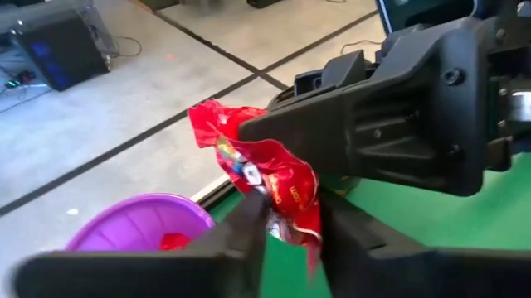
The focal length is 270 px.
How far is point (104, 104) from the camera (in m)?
2.091
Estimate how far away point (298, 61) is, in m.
2.422
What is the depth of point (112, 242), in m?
0.313
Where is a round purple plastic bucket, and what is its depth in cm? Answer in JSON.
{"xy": [128, 228], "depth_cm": 32.0}
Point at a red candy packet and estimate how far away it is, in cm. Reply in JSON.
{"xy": [262, 166], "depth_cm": 8.8}
